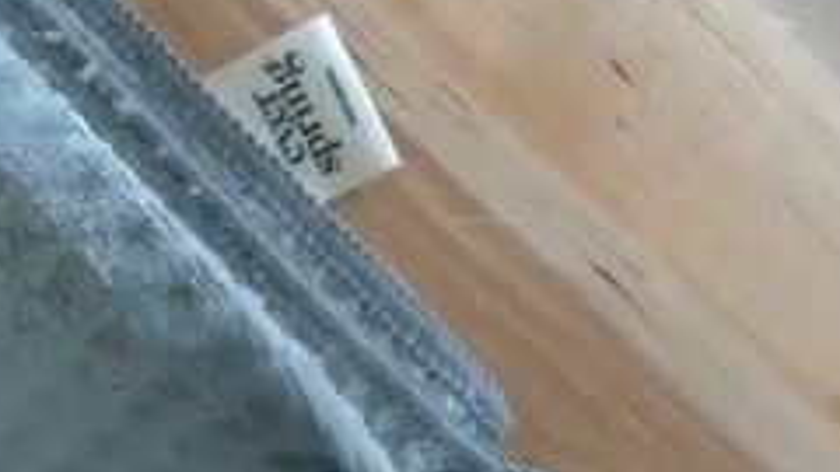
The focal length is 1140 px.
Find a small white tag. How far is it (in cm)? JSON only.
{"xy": [292, 85], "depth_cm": 17.0}
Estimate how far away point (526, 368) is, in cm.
17.3
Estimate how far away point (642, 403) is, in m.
0.18
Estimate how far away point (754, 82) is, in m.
0.18
